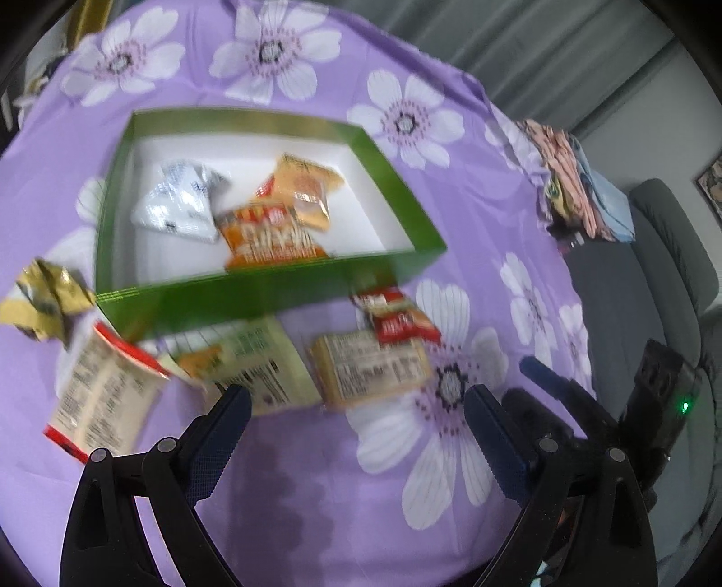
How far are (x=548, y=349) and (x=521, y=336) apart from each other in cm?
11.0

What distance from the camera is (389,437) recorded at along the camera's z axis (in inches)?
8.06

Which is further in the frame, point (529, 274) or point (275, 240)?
point (529, 274)

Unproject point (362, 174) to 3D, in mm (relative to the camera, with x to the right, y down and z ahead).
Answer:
(5, -161, 308)

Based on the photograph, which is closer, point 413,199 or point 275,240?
point 275,240

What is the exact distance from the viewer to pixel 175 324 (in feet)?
0.486

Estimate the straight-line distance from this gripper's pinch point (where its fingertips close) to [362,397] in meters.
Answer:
0.070

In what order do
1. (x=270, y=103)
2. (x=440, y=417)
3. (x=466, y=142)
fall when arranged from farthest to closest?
(x=466, y=142) → (x=270, y=103) → (x=440, y=417)

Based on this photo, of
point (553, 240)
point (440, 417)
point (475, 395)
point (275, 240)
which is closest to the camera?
point (475, 395)

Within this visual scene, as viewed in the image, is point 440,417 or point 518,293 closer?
point 440,417

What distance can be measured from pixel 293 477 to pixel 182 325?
4.87 inches

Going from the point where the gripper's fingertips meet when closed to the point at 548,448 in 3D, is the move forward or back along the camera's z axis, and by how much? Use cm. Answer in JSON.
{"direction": "back", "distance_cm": 7.0}

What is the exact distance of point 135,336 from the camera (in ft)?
0.437

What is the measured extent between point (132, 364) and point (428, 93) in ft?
2.006

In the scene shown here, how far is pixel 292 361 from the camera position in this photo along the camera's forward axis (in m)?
0.190

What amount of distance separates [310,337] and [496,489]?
25.3 centimetres

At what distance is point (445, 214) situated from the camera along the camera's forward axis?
1.357 feet

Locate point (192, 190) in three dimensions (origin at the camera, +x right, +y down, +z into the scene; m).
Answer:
(-0.127, -0.090, 0.172)

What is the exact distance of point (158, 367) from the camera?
0.145 m

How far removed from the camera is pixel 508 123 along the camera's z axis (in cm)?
45.6

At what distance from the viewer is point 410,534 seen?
0.548ft

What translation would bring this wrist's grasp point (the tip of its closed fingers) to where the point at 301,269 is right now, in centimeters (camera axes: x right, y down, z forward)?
(-3.3, -5.8, 3.0)

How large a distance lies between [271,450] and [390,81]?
0.578 m

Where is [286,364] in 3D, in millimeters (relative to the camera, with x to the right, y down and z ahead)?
(-50, 39, 186)

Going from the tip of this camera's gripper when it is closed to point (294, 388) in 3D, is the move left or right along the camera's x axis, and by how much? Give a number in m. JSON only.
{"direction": "left", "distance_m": 0.043}

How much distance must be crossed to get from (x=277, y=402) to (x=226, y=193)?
202mm

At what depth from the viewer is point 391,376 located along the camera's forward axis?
8.41 inches
